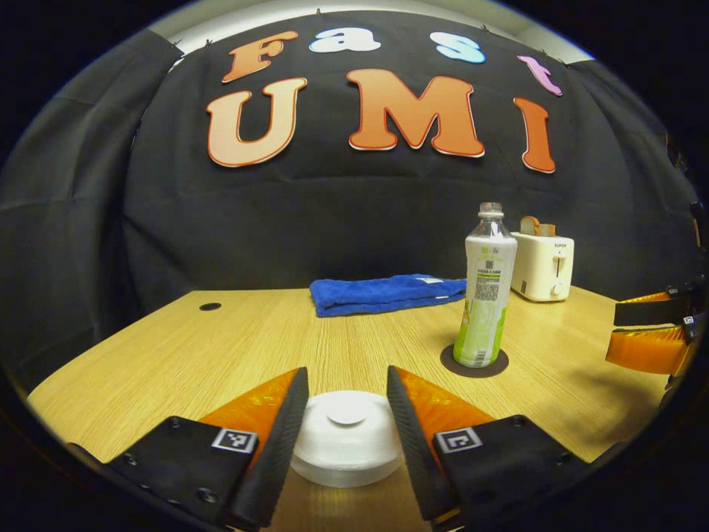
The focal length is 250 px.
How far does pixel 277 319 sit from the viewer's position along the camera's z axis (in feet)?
1.534

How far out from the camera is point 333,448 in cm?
8.4

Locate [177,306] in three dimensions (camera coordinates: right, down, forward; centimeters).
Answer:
(-46.1, 12.0, 50.5)

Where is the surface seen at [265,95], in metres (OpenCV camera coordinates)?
(-0.260, -0.586, 0.522)

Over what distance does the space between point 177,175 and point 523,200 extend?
3.568 feet

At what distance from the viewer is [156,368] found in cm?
23.7

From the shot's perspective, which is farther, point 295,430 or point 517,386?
point 517,386

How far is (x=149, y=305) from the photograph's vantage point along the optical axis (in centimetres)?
60.9

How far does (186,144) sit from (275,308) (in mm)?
647

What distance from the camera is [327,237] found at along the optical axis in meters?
0.641

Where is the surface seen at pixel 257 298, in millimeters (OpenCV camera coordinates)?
(-254, 96, 596)

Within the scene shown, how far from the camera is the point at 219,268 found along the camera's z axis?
0.650 metres

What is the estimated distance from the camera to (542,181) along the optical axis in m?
0.593

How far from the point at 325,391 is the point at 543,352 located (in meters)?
0.323

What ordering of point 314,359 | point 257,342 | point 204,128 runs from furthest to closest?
point 204,128
point 257,342
point 314,359

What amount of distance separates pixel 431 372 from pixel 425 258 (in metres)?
0.434

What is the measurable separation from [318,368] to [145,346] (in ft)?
1.040

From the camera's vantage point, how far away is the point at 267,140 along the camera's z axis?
562 mm

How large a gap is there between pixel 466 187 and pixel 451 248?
20.3 cm

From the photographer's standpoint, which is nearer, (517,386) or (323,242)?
(517,386)

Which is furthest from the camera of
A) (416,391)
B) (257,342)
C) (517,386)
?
(257,342)

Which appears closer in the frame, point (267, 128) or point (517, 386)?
point (517, 386)

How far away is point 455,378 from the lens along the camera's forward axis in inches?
10.13
